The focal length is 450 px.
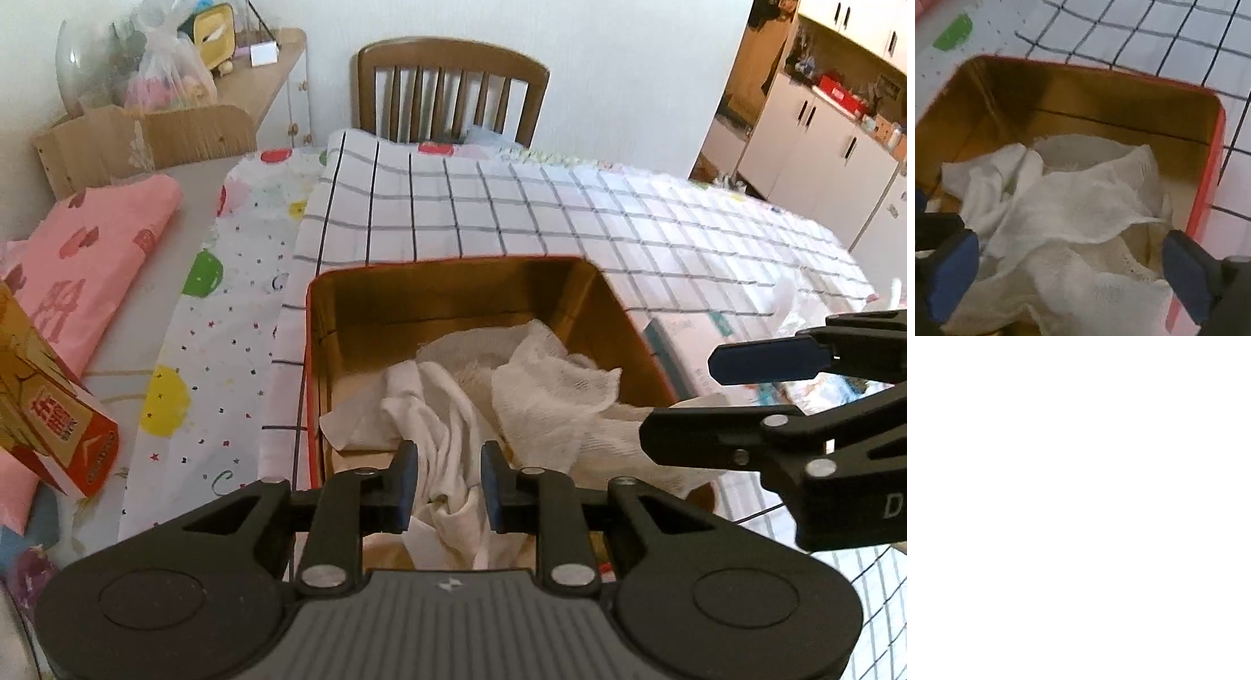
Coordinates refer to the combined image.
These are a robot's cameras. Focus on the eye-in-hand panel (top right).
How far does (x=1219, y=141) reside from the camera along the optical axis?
0.238m

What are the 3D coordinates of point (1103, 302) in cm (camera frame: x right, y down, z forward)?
(0.8, 5.5, 17.6)

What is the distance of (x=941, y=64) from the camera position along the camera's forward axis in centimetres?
41.5

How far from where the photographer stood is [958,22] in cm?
44.7

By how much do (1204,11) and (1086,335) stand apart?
31.9 cm

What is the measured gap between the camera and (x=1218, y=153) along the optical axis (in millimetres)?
238

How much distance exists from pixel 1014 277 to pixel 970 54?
0.893 ft

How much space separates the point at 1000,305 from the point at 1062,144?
0.408ft

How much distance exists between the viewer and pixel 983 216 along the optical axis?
26.6cm

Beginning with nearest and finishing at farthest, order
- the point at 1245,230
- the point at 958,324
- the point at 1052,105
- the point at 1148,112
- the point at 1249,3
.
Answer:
the point at 958,324, the point at 1245,230, the point at 1148,112, the point at 1052,105, the point at 1249,3

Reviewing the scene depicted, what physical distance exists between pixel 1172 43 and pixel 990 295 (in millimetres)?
260

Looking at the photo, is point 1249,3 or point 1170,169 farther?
point 1249,3

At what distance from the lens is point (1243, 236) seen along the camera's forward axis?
10.37 inches

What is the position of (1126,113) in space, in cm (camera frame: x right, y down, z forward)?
(2.9, -3.6, 30.2)

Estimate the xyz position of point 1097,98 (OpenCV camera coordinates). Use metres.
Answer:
(0.010, -0.047, 0.301)

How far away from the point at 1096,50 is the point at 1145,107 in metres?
0.115

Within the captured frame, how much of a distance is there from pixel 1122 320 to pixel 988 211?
128 millimetres

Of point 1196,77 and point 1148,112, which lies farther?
point 1196,77

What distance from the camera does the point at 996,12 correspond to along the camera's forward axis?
449mm

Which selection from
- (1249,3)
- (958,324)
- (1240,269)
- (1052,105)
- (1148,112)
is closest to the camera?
(1240,269)

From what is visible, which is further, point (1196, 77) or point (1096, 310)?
point (1196, 77)

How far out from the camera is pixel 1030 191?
0.253 meters

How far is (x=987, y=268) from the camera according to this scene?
23.5 centimetres
